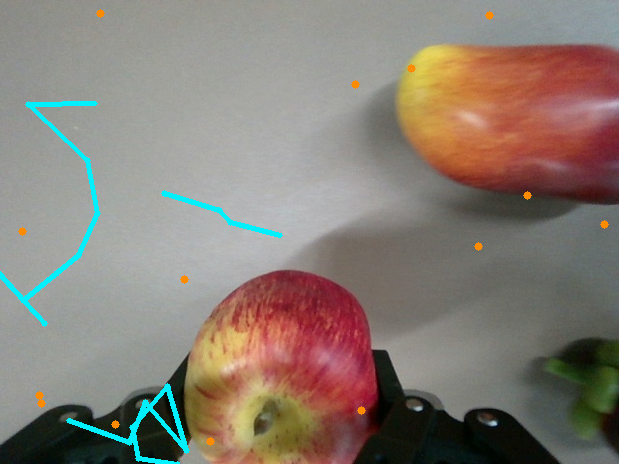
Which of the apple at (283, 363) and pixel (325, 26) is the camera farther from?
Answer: Pixel (325, 26).
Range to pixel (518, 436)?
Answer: 9.7 cm.
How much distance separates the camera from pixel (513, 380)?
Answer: 21.8 cm.
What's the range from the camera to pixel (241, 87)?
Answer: 21.8 cm.
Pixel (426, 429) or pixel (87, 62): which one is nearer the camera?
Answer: Pixel (426, 429).
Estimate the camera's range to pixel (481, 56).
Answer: 15.6 cm.
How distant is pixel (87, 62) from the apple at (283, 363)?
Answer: 23.1 cm.
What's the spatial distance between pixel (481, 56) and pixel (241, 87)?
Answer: 12.9 cm.
